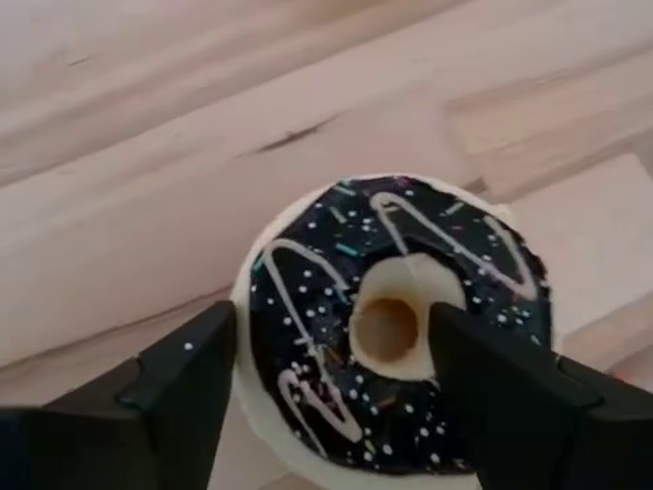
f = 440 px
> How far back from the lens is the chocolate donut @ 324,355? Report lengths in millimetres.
It's about 100 millimetres away.
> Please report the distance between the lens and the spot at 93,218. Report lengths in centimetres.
Approximately 13.1 centimetres.
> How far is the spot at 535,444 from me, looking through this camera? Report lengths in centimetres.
The depth is 6.9 centimetres.
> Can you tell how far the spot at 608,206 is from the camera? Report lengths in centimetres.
The depth is 14.7 centimetres.
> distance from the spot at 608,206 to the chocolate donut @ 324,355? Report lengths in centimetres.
About 10.9 centimetres, straight-line.
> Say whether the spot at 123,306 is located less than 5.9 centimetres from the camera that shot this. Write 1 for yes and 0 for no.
0
